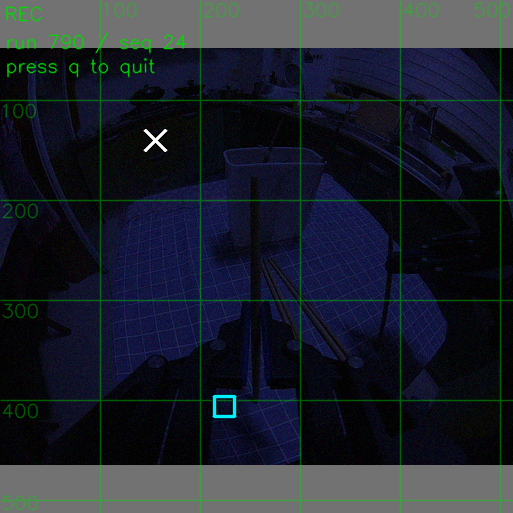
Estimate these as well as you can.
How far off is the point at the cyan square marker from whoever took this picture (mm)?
roughly 190 millimeters
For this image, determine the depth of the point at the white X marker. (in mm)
roughly 1224 millimeters
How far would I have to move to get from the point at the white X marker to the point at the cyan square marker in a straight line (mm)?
roughly 1700 millimeters
